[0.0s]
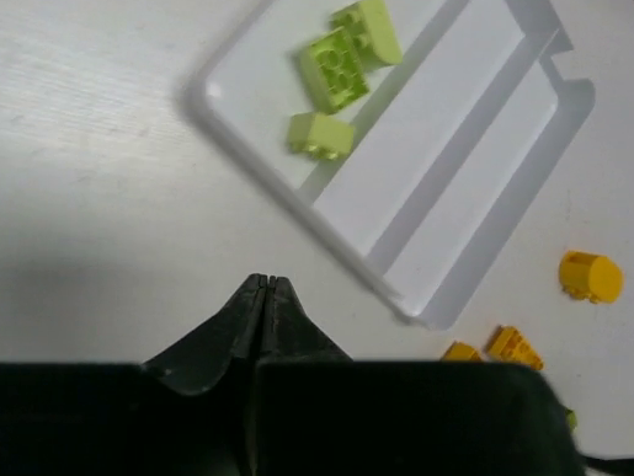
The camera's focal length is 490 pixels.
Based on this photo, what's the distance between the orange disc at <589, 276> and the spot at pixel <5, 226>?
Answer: approximately 49.0 centimetres
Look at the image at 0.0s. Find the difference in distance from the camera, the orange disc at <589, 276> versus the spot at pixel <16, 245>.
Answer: approximately 22.8 centimetres
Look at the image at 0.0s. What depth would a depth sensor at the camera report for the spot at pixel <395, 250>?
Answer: approximately 38.8 centimetres
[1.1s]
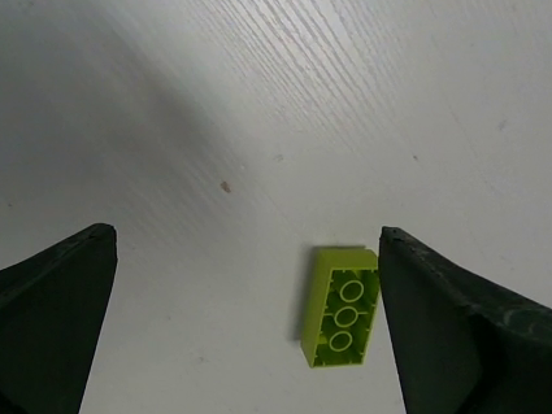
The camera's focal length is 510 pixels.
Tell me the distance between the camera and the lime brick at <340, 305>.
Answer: approximately 27.5 centimetres
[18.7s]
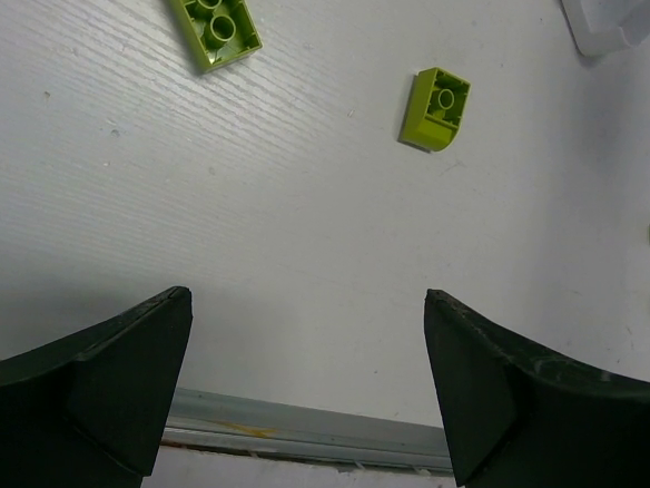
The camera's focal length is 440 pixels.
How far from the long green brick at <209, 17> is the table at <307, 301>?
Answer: approximately 18.0 centimetres
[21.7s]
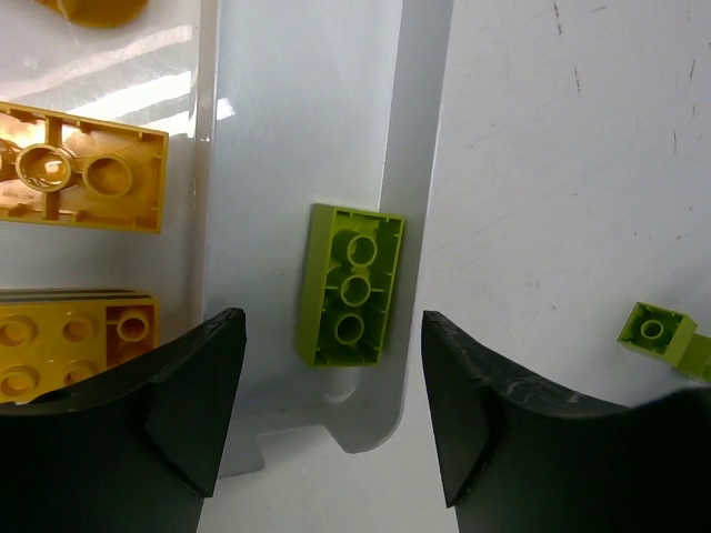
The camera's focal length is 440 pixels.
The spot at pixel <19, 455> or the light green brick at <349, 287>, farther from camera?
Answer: the light green brick at <349, 287>
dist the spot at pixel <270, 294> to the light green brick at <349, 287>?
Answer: approximately 3.3 centimetres
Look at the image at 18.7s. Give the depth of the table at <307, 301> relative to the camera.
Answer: approximately 29.8 centimetres
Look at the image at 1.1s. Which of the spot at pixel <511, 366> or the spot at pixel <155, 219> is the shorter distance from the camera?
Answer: the spot at pixel <511, 366>
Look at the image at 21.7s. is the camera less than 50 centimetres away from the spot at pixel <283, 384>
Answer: yes
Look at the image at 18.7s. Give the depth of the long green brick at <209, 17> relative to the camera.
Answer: approximately 23.0 centimetres
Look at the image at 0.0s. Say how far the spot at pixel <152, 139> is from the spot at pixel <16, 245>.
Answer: approximately 9.5 centimetres
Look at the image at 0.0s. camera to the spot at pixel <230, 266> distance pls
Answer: approximately 31.9 centimetres
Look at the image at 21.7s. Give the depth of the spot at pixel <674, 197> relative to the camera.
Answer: approximately 29.6 centimetres
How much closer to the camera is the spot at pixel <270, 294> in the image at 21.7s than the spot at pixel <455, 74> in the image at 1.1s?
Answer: 7.3 centimetres
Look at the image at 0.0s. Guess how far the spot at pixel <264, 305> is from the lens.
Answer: approximately 11.3 centimetres
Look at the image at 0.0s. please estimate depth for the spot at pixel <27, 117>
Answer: approximately 24.5 centimetres
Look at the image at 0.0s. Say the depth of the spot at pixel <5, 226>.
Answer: approximately 24.8 centimetres
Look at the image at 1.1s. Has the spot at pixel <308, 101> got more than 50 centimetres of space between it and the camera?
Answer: no
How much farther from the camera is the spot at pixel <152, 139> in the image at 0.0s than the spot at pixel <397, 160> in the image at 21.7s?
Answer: 9.7 centimetres
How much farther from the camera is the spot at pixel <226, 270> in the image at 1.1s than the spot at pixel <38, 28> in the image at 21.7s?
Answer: 13.8 centimetres
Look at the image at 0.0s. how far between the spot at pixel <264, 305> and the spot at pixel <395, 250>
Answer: approximately 28.4 centimetres
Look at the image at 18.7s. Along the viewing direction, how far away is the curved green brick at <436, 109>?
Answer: approximately 29.6 centimetres
